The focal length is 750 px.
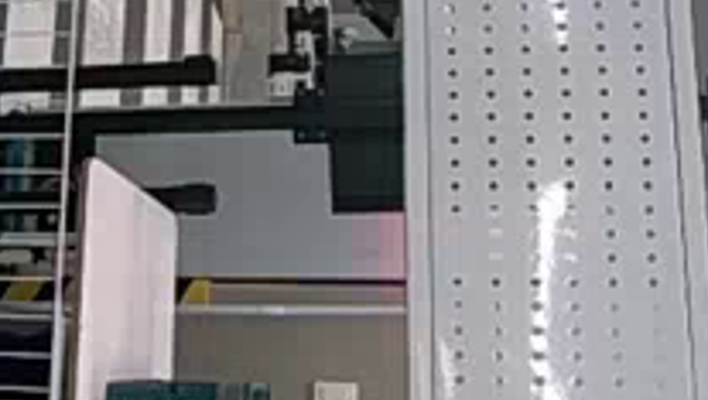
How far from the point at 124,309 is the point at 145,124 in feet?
1.139

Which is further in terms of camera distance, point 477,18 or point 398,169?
point 398,169

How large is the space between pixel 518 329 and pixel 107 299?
93.6 cm

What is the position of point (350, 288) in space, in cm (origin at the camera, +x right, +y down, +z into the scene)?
(-1.9, 25.8, 217.4)

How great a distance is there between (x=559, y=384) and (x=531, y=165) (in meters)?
0.140

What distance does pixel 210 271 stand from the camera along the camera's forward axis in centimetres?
222.5

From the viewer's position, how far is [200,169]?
2.298 m

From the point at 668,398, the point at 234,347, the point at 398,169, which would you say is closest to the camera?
the point at 668,398

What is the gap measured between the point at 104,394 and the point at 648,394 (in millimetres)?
990

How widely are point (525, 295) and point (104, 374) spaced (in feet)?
3.100

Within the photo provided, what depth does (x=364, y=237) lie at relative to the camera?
88.77 inches

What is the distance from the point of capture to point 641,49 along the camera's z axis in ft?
1.749

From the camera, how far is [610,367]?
0.480 meters

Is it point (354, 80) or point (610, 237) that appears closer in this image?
point (610, 237)

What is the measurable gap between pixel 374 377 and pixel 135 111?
3.599ft

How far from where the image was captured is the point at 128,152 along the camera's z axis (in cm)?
230.7

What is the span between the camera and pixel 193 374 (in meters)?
2.108

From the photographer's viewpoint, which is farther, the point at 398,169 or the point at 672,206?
the point at 398,169

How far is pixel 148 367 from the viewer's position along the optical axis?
1481 mm

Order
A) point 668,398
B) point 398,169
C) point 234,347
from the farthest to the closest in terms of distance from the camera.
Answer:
point 234,347
point 398,169
point 668,398

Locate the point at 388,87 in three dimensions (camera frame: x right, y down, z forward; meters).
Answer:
(0.062, -0.227, 1.532)

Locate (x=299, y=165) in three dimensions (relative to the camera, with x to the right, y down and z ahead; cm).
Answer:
(-17.7, -10.5, 230.2)

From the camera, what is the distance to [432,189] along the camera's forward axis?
502 millimetres
